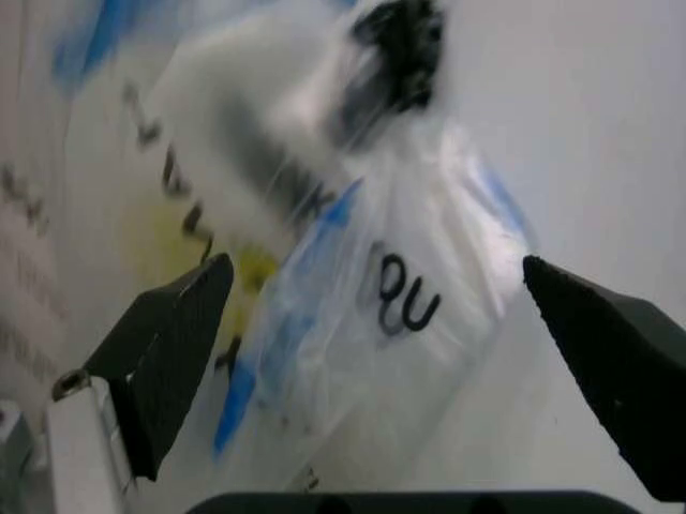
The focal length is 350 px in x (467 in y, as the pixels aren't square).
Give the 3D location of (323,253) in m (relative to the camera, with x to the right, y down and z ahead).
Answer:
(-0.014, -0.005, 0.299)

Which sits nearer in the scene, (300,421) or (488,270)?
(488,270)

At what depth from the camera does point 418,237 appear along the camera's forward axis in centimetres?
27.2

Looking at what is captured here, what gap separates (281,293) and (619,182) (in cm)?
26.9

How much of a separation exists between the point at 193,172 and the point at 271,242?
100mm

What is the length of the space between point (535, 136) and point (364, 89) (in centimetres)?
13.9

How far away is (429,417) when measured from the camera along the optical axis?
9.97 inches

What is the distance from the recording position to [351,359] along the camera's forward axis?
0.283 meters

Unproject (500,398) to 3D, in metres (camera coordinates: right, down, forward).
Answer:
(0.125, 0.080, 0.270)

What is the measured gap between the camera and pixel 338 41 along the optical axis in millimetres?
311

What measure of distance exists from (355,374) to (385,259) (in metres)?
0.073

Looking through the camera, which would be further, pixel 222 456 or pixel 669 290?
pixel 222 456

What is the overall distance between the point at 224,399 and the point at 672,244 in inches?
14.15

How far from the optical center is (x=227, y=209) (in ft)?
1.091

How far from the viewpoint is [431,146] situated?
10.88 inches

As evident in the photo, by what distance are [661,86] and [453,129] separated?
0.470ft

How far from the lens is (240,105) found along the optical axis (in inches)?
13.03

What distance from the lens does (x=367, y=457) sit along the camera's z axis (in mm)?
268

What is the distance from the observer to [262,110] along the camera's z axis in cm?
32.5

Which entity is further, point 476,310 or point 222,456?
point 222,456

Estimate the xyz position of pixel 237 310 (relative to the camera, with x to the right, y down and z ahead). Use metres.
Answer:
(-0.094, 0.034, 0.320)
